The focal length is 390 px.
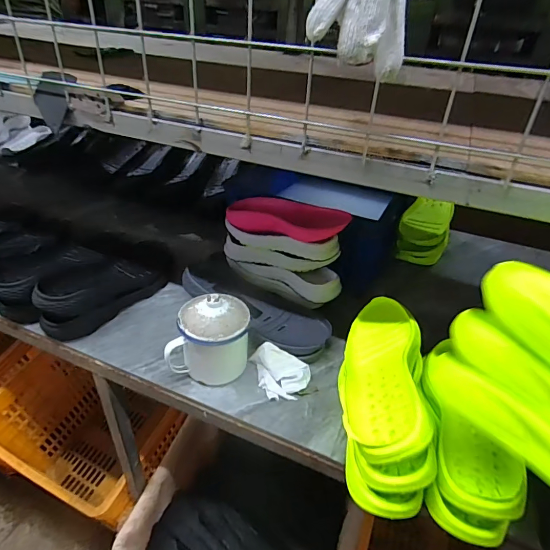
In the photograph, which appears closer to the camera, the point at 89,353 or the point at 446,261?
the point at 89,353

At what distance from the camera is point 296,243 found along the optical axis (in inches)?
27.76

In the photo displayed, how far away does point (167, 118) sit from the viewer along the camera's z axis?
488mm

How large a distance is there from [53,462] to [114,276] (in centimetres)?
92.1

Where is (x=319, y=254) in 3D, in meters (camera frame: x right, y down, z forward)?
(0.078, -0.036, 0.694)

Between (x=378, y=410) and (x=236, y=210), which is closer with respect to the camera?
(x=378, y=410)

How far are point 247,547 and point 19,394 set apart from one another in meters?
0.794

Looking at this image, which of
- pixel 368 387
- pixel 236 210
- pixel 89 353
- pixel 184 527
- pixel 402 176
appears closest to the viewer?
pixel 402 176

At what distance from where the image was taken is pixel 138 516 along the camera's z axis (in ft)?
2.778

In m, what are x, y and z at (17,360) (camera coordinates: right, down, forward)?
(-0.791, 0.263, 1.205)

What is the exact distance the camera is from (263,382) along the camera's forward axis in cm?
60.3

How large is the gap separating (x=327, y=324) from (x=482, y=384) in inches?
12.75

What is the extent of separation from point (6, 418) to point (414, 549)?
1.196m

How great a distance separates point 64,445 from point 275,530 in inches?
33.99

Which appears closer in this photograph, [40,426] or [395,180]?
[395,180]

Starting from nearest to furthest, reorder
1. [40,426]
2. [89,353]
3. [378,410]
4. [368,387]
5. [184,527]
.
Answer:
[378,410] → [368,387] → [89,353] → [184,527] → [40,426]

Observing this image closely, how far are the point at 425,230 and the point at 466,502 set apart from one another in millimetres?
658

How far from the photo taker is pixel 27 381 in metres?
1.176

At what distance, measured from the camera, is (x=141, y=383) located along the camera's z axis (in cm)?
61.6

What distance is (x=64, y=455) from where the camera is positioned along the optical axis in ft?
4.355

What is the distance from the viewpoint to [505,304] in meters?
0.374

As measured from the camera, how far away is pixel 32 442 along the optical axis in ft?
3.875

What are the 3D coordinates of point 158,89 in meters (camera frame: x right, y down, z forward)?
(-0.177, -0.282, 0.598)
